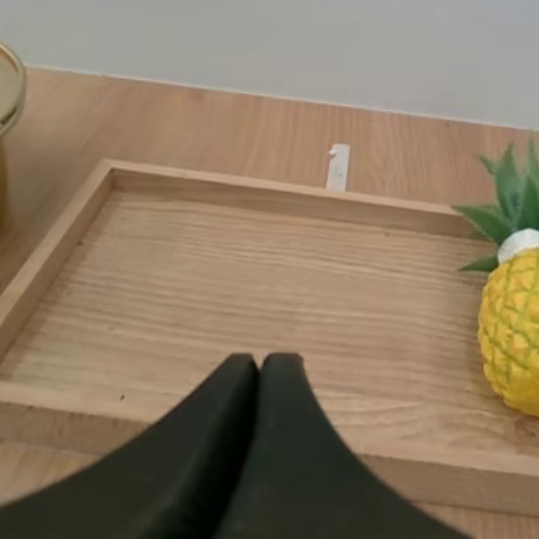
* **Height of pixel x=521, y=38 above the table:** 6.8 centimeters.
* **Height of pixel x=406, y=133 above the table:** 0.0 centimeters.
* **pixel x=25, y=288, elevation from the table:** 2.4 centimeters.
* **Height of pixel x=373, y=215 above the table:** 1.6 centimeters.
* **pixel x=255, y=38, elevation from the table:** 4.3 centimeters.
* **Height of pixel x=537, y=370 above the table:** 4.6 centimeters.
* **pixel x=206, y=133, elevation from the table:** 0.0 centimeters.
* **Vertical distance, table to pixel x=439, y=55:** 4.8 centimeters.
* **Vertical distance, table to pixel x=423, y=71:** 3.5 centimeters.
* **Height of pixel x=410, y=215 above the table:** 1.9 centimeters.
